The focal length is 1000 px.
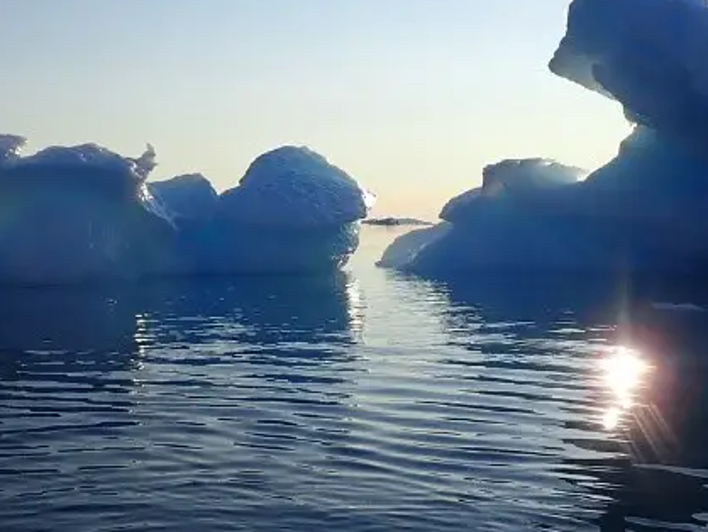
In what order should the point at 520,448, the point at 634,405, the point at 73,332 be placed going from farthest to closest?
the point at 73,332 → the point at 634,405 → the point at 520,448

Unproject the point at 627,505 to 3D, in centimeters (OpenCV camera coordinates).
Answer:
(259, 227, 937)

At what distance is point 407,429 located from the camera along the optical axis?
42.8ft

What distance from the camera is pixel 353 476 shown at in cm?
1050

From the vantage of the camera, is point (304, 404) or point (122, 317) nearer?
point (304, 404)

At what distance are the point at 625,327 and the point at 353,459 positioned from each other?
16109 mm

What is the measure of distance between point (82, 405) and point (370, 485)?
6289mm

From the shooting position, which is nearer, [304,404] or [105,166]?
[304,404]

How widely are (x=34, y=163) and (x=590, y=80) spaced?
69.6 feet

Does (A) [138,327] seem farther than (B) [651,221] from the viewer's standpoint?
No

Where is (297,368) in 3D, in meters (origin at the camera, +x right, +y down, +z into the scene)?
(-1.03, 1.89, 18.78)

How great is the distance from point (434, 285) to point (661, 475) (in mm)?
34001

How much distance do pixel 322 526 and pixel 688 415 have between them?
7222 millimetres

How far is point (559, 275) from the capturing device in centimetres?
4841

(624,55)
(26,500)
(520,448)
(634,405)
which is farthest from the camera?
(624,55)

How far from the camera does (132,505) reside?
31.3 feet

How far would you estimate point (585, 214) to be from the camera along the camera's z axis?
134ft

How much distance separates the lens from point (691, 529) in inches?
339

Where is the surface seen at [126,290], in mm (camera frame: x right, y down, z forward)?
(-8766, 939, 39930)

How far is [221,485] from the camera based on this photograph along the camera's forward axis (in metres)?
10.2

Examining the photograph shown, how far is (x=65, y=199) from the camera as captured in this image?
126ft

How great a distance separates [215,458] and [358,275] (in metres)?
42.8

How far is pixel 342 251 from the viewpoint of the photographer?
153 feet
